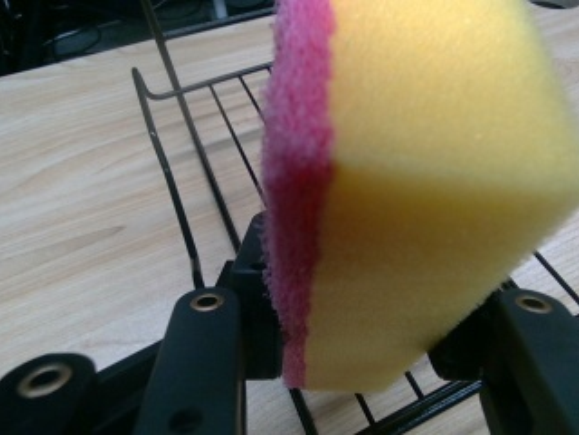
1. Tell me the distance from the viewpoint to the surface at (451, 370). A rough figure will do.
8 cm
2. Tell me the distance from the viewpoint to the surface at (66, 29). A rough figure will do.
149 cm
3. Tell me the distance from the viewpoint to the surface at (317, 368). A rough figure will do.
9 cm
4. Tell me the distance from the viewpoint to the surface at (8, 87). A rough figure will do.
29 cm
